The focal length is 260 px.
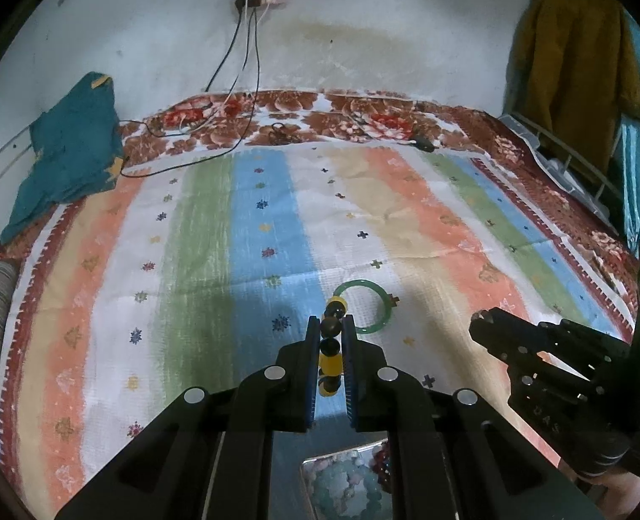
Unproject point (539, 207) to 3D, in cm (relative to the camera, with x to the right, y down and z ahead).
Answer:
(67.1, -16.3, 57.4)

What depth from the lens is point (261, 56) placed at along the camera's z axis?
25.44 inches

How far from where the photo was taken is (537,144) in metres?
0.754

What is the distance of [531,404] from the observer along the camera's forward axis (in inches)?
3.45

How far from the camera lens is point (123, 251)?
1.103 feet

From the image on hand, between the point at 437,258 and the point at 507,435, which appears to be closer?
the point at 507,435

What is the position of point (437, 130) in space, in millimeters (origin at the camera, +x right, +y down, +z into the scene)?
(404, -453, 753)

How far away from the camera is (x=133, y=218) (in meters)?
0.390

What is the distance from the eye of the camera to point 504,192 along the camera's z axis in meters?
0.593

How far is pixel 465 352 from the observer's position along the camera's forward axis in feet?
0.891

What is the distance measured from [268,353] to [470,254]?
355mm

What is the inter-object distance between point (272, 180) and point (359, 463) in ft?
1.572

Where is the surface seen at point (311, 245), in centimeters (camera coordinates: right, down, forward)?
(-1.3, -2.1, 37.6)

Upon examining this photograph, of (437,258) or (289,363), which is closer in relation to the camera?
(289,363)

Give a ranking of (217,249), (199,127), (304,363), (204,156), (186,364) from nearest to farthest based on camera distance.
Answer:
(304,363), (186,364), (217,249), (204,156), (199,127)

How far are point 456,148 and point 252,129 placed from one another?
2.168 ft

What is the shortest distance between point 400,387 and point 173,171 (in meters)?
0.610

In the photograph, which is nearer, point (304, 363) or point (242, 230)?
point (304, 363)

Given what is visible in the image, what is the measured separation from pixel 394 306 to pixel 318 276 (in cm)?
10.6

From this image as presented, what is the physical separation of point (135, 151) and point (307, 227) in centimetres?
60.4

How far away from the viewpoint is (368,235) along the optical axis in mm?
397

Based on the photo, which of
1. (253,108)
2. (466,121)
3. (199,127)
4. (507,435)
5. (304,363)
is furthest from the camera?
(466,121)

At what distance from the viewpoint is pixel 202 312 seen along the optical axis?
289mm
